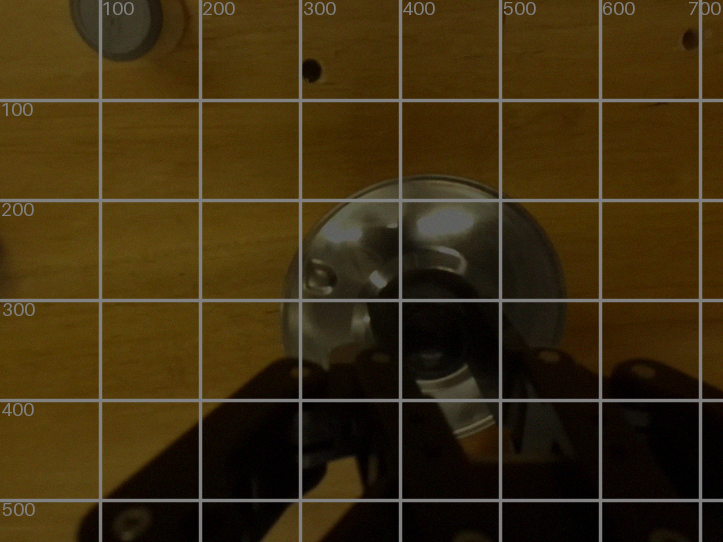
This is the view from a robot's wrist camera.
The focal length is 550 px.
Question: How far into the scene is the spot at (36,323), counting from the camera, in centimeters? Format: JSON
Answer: {"value_cm": 25.9}

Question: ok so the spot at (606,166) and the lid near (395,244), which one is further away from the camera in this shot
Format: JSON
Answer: {"value": "spot at (606,166)"}

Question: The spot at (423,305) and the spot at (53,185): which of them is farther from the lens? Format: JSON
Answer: {"value": "spot at (53,185)"}

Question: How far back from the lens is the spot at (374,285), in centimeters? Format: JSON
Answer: {"value_cm": 17.2}

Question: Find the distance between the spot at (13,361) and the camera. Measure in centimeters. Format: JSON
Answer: {"value_cm": 26.5}

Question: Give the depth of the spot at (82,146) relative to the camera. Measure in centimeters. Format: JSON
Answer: {"value_cm": 23.1}

